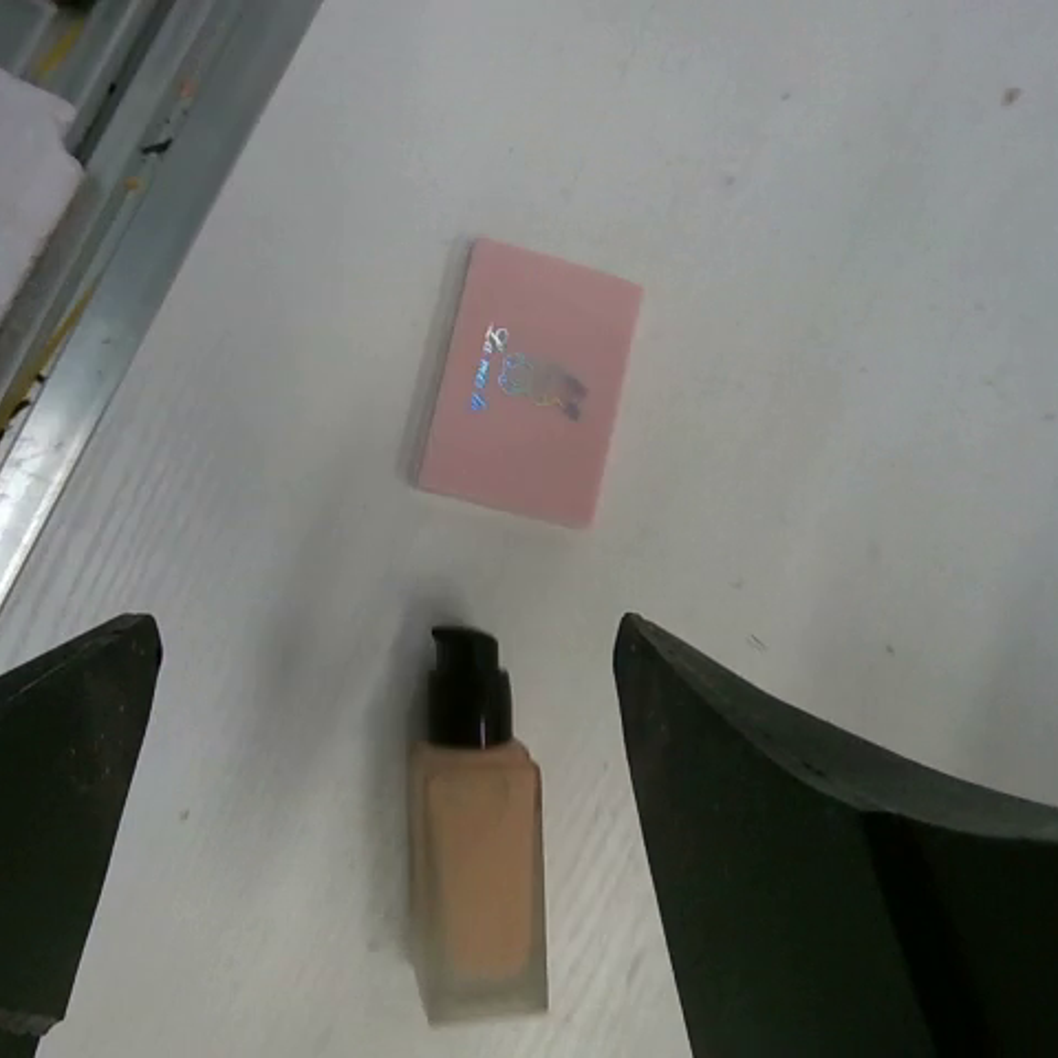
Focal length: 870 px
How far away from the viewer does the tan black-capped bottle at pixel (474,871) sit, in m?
0.218 meters
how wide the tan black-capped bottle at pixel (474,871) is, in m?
0.035 meters
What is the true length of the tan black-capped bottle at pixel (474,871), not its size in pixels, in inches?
3.9 inches
